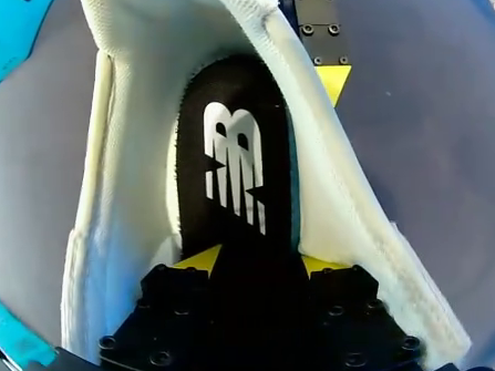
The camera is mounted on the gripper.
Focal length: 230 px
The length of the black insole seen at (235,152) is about 87 mm.
